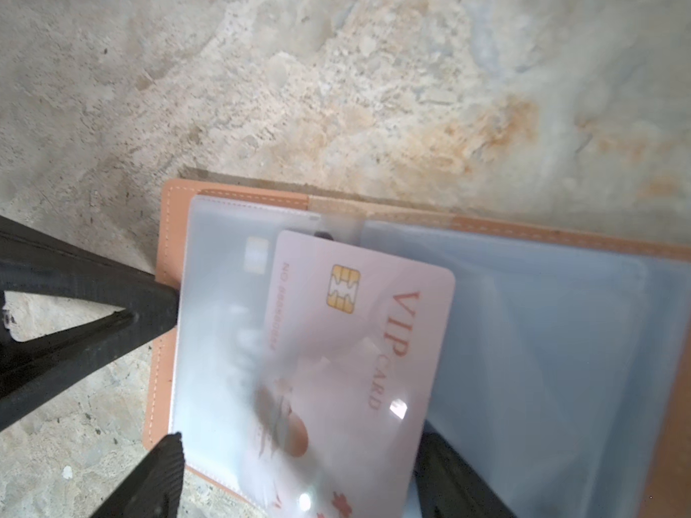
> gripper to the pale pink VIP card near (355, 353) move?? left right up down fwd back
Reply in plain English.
In gripper coordinates, the offset from the fingertips to the pale pink VIP card near (355, 353) is 0.016 metres right, 0.026 metres up and 0.009 metres forward.
